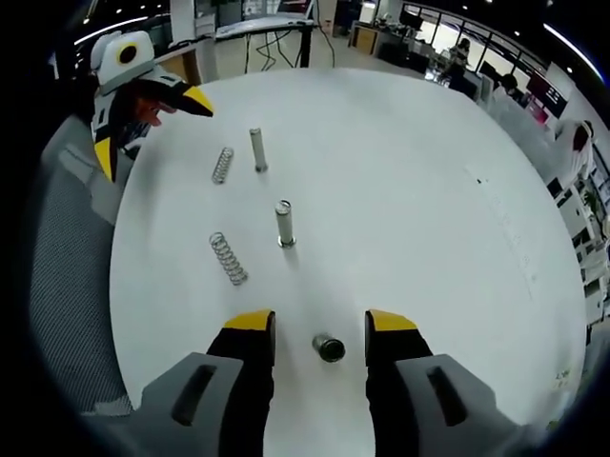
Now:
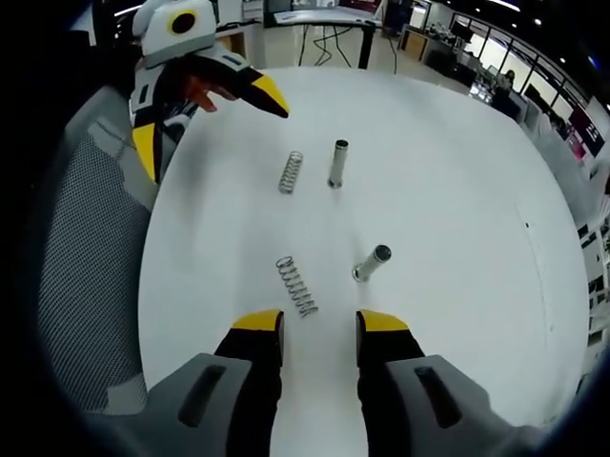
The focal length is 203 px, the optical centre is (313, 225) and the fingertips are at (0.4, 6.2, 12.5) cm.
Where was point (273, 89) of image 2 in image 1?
[200, 95]
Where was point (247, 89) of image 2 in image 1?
[181, 100]
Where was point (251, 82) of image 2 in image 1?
[182, 93]
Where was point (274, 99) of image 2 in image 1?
[202, 103]
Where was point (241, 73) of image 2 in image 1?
[175, 88]
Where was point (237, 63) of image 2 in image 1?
[172, 80]
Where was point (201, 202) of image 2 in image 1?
[155, 207]
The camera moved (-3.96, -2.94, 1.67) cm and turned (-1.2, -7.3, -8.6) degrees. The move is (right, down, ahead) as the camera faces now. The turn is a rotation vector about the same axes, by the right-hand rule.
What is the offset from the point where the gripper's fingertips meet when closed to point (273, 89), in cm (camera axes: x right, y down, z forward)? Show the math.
In image 1: (200, 95)
Lens distortion: too large to triangulate
Depth by eye ≈ 15.1 cm
Right of the camera ≈ -3.6 cm
Down from the camera ≈ -12.4 cm
Offset = (right, down, depth) - fingertips = (-3.6, -12.4, 15.1) - (0.4, 6.2, 12.5) = (-4.0, -18.6, 2.6) cm
Between the fingers? no
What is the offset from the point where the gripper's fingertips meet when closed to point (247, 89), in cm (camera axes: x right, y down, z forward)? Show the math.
In image 1: (181, 100)
Lens distortion: too large to triangulate
Depth by eye ≈ 14.7 cm
Right of the camera ≈ -6.0 cm
Down from the camera ≈ -12.4 cm
Offset = (right, down, depth) - fingertips = (-6.0, -12.4, 14.7) - (0.4, 6.2, 12.5) = (-6.4, -18.6, 2.2) cm
Between the fingers? no
